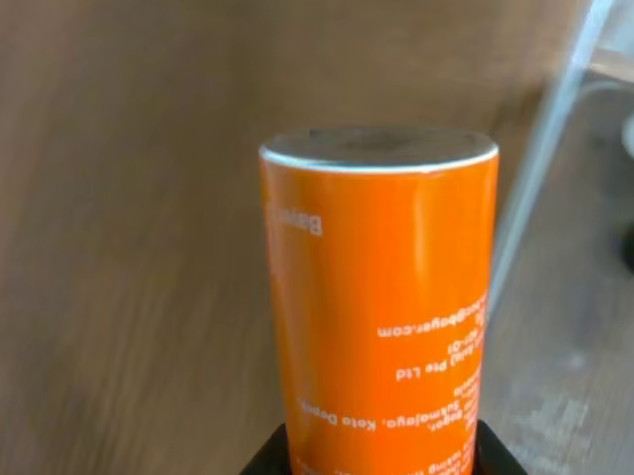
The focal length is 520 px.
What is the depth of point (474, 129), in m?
0.277
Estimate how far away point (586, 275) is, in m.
0.271
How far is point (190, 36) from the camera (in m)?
0.294
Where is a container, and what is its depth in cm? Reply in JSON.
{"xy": [377, 191], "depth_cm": 5.4}
